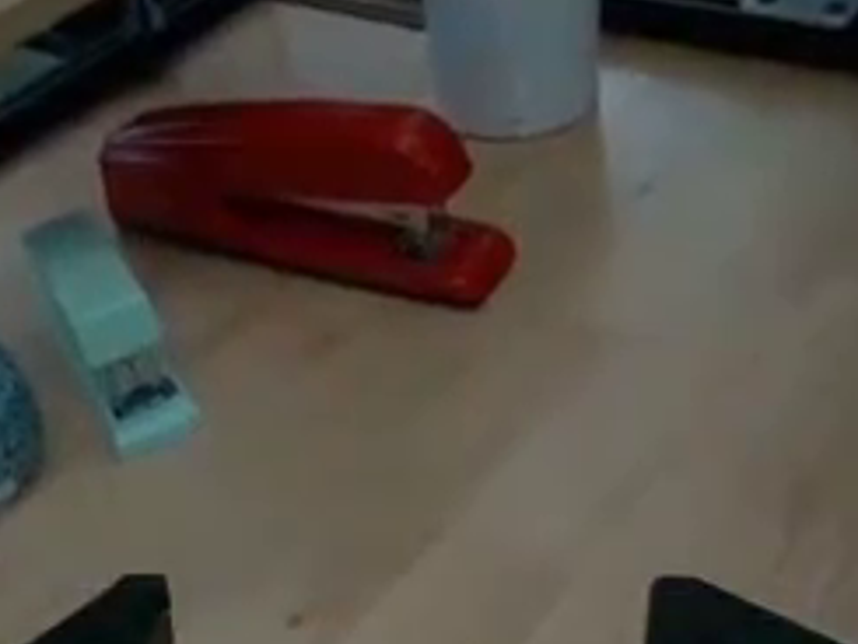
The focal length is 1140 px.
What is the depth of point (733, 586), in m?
0.316
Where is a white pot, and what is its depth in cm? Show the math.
Location: (513, 22)
Endpoints: (430, 42), (598, 29)
Apparent size = sqrt((598 - 430)**2 + (42 - 29)**2) = 169 px
True size ~ 7.0 cm
Distance = focal length * true size / apparent size = 1140 * 7.0 / 169 = 47.2 cm
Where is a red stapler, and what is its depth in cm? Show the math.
Location: (302, 187)
Endpoints: (294, 271), (332, 104)
Apparent size = sqrt((332 - 294)**2 + (271 - 104)**2) = 171 px
True size ~ 6.7 cm
Distance = focal length * true size / apparent size = 1140 * 6.7 / 171 = 44.7 cm
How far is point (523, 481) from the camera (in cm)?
35.8
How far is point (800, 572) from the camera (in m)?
0.315
